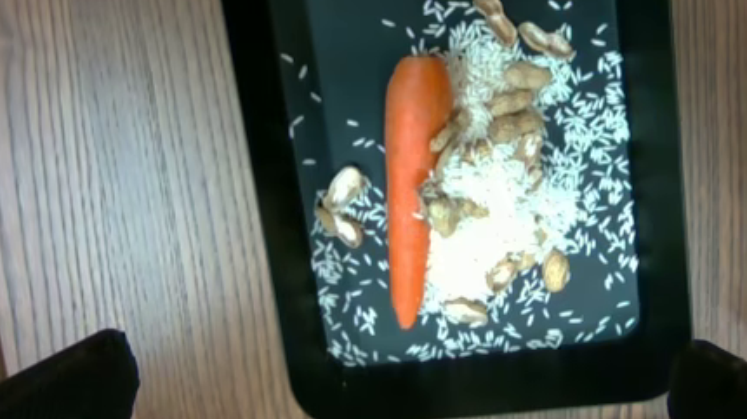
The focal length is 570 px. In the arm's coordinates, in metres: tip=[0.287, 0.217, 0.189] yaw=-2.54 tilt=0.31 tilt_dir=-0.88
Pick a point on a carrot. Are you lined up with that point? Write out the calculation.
Carrot: pixel (421, 93)
Spot straight below the gripper: (414, 184)
Offset right in the image ≈ 0.004 m
Offset up in the image ≈ 0.042 m
Image right, in the arm's axes = (cos(yaw), sin(yaw)) = (cos(-2.54), sin(-2.54)) = (-0.824, -0.566)
Image up, in the arm's axes = (-sin(yaw), cos(yaw)) = (0.566, -0.824)
Move = offset right × image right + offset up × image up = 0.004 × (-0.824, -0.566) + 0.042 × (0.566, -0.824) = (0.020, -0.037) m
Goal = tip + move = (0.287, 0.217) + (0.020, -0.037) = (0.307, 0.180) m
Distance to move = √(0.020² + (-0.037)²) = 0.042 m
Lined up (within 0.02 m)? 0.042 ≥ 0.02, so no
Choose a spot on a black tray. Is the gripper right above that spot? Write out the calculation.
Black tray: pixel (614, 371)
Spot straight below the gripper: (414, 184)
Offset right in the image ≈ 0.104 m
Offset up in the image ≈ -0.099 m
Image right, in the arm's axes = (cos(yaw), sin(yaw)) = (cos(-2.54), sin(-2.54)) = (-0.824, -0.566)
Image up, in the arm's axes = (-sin(yaw), cos(yaw)) = (0.566, -0.824)
Move = offset right × image right + offset up × image up = 0.104 × (-0.824, -0.566) + (-0.099) × (0.566, -0.824) = (-0.142, 0.023) m
Goal = tip + move = (0.287, 0.217) + (-0.142, 0.023) = (0.145, 0.240) m
Distance to move = √((-0.142)² + 0.023²) = 0.144 m
Lined up (within 0.02 m)? 0.144 ≥ 0.02, so no
